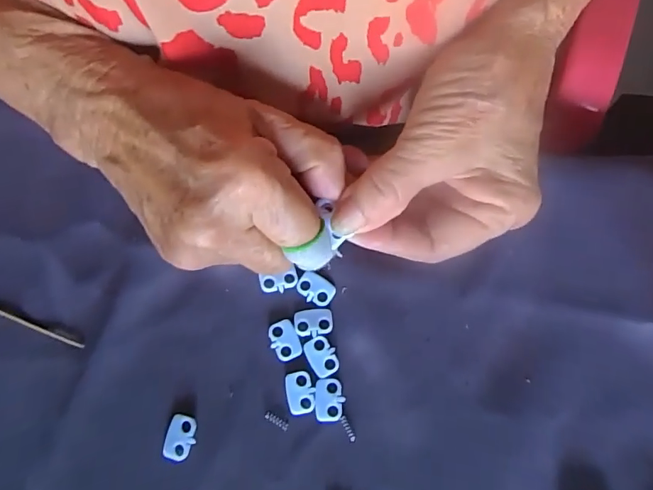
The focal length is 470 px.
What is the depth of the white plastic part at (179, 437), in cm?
21.1
